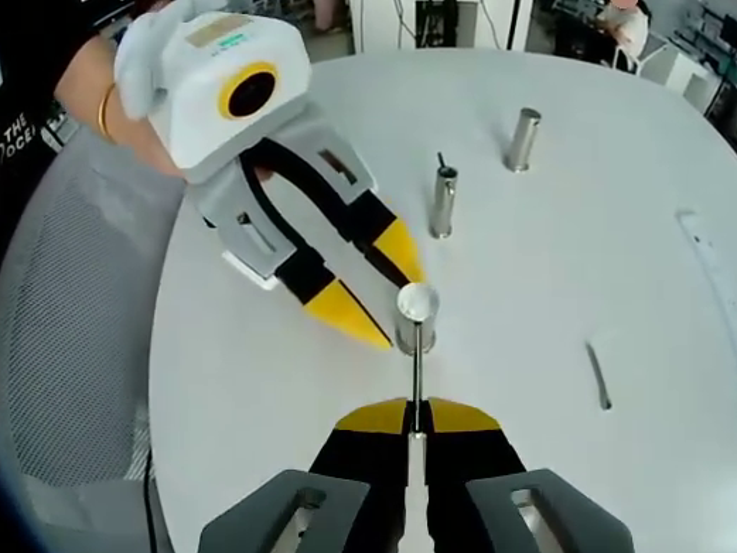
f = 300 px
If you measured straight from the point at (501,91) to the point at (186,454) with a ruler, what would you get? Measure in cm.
53.5cm
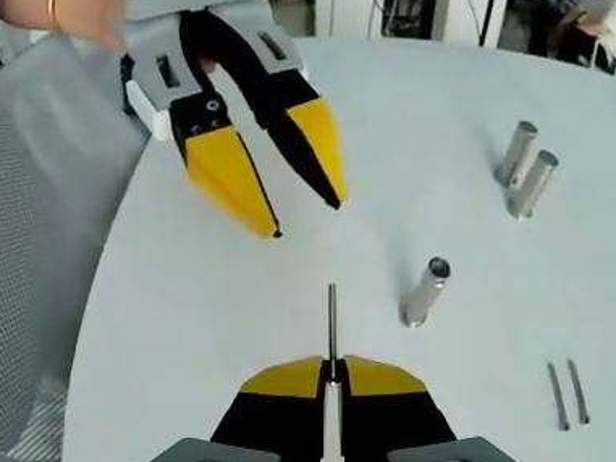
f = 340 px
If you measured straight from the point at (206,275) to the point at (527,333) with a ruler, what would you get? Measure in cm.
23.4cm
